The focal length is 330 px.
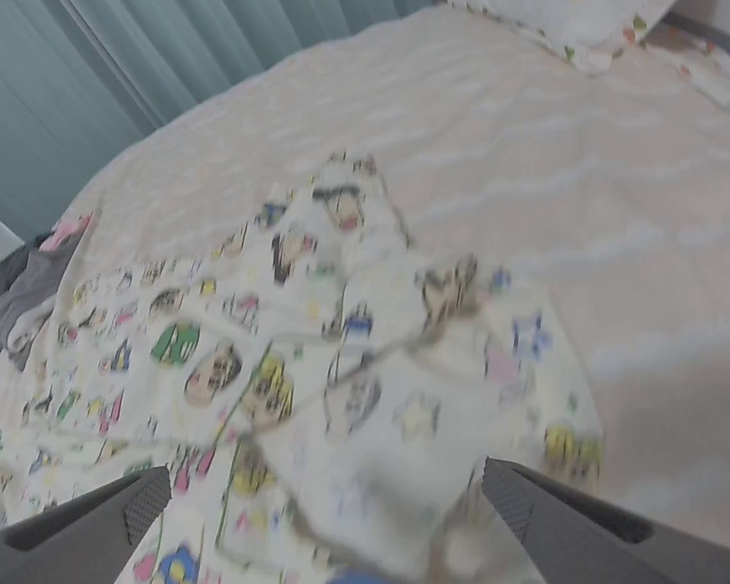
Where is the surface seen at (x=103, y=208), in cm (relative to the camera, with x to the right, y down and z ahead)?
(-68.3, -23.1, 70.6)

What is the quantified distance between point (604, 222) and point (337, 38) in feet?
4.53

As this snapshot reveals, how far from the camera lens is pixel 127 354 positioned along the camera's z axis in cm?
28.9

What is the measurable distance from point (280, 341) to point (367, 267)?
0.07 m

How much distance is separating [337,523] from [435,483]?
5.0 centimetres

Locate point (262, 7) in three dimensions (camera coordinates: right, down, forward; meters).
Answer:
(-0.359, -1.119, 1.023)

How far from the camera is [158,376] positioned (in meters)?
0.24

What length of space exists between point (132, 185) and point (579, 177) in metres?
0.92

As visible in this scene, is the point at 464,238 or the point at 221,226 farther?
the point at 221,226

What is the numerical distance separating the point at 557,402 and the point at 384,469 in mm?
91

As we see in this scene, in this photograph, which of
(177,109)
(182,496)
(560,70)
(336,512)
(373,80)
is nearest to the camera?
(336,512)

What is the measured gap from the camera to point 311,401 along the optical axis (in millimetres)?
188

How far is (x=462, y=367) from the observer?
6.66 inches

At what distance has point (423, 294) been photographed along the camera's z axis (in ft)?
0.60

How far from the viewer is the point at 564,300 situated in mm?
189

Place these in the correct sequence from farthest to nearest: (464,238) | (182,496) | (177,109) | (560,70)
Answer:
(177,109), (560,70), (464,238), (182,496)

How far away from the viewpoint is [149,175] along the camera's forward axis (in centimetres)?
70.5

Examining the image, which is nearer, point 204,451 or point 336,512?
point 336,512

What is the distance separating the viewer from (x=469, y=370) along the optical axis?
6.58 inches

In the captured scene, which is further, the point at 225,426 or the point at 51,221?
the point at 51,221

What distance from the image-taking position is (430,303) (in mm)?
181

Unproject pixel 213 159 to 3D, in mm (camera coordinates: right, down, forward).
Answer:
(-274, -248, 553)

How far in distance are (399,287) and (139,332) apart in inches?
11.05
